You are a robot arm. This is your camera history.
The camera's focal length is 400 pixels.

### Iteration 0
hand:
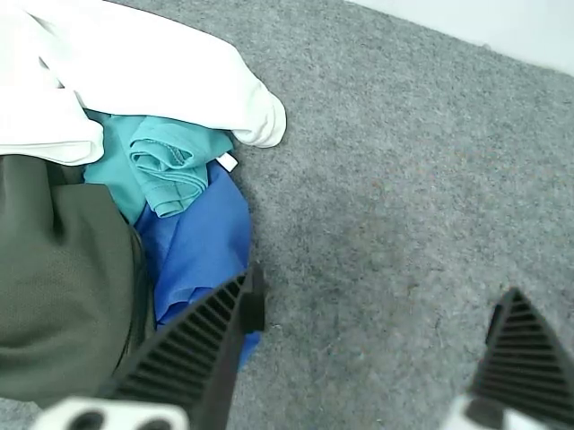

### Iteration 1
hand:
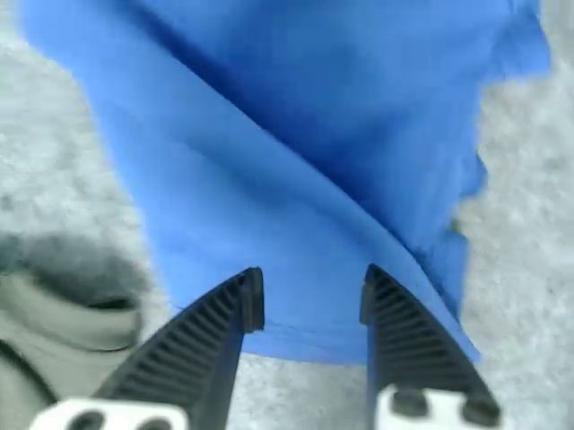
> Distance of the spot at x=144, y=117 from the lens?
0.175 meters
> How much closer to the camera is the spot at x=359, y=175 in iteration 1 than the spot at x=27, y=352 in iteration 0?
0.035 meters
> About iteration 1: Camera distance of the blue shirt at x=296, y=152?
0.174 meters
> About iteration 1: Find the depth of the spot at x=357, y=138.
0.174 meters
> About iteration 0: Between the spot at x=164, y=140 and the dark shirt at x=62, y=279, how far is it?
0.103 meters
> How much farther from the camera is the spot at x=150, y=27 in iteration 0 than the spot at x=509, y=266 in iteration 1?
0.097 meters
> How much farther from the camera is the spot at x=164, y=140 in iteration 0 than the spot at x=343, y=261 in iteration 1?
0.080 meters
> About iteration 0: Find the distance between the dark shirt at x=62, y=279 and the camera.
0.206 meters
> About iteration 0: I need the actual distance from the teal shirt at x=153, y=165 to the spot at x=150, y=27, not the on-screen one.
0.100 meters
